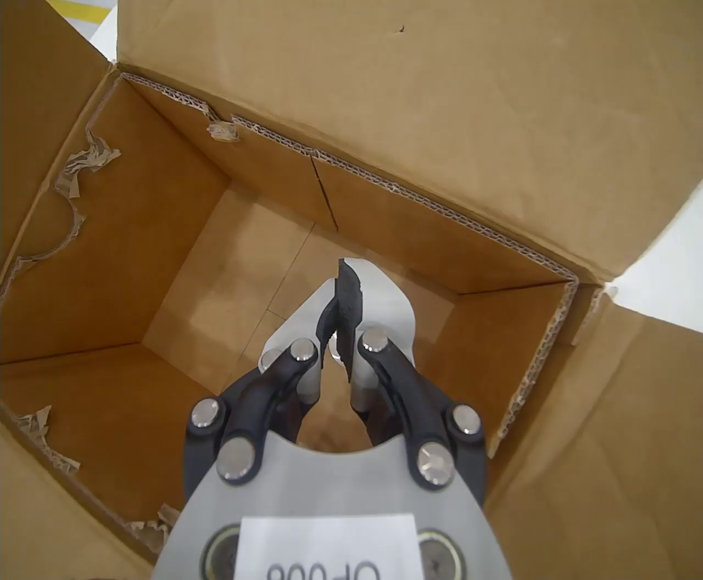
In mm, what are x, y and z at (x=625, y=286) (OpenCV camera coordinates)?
(297, 4, 252)

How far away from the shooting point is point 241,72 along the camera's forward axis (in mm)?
135

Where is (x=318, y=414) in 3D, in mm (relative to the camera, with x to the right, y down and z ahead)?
(-25, 137, 270)

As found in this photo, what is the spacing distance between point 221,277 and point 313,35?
24.0 centimetres

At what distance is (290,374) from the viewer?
0.259 feet

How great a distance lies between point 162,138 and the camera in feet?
0.69

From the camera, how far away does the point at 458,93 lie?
0.366 feet

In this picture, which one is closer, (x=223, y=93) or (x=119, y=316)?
(x=223, y=93)

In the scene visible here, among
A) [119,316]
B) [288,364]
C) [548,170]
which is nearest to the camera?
[288,364]

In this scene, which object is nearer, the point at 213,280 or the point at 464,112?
the point at 464,112

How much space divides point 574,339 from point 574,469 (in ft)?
0.17

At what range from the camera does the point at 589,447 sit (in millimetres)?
96

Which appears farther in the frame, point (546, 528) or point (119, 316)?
point (119, 316)

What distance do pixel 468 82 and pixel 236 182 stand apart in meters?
0.26

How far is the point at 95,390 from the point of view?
0.656ft

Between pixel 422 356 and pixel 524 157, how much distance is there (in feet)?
0.66

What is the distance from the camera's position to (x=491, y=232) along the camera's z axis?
0.12m

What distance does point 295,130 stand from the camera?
132 millimetres

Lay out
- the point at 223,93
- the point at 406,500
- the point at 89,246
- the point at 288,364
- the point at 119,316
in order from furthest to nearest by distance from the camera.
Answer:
the point at 119,316, the point at 89,246, the point at 223,93, the point at 288,364, the point at 406,500

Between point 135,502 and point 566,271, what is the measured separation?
0.26 metres

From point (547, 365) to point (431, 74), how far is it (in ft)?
0.47

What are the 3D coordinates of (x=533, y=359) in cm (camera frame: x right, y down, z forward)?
(8.8, 3.6, 11.7)

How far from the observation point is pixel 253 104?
133 mm
